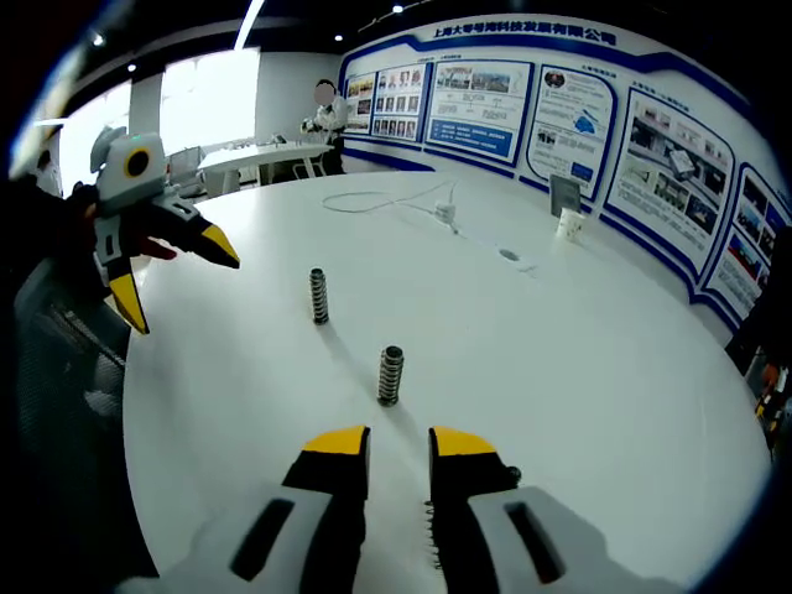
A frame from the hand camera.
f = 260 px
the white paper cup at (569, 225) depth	58.4cm.
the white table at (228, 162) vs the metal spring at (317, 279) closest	The metal spring.
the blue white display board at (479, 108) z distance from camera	183.4cm.
